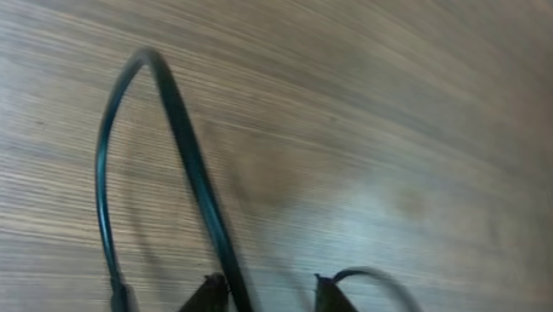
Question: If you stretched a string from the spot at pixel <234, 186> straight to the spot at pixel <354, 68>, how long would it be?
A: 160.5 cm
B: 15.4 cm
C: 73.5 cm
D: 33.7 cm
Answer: B: 15.4 cm

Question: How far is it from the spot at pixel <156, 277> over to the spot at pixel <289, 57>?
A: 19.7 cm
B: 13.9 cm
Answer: A: 19.7 cm

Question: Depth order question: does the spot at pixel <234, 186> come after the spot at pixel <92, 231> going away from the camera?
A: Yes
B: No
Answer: A: Yes

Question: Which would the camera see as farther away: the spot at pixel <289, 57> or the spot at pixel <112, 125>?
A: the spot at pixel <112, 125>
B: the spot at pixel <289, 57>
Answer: B: the spot at pixel <289, 57>

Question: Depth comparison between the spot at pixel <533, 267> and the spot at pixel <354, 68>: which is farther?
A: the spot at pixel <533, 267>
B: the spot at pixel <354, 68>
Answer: A: the spot at pixel <533, 267>

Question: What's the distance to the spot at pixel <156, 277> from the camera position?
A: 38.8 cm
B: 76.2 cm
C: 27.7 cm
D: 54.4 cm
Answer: C: 27.7 cm

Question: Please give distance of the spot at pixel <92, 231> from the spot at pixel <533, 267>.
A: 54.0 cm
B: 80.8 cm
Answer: A: 54.0 cm

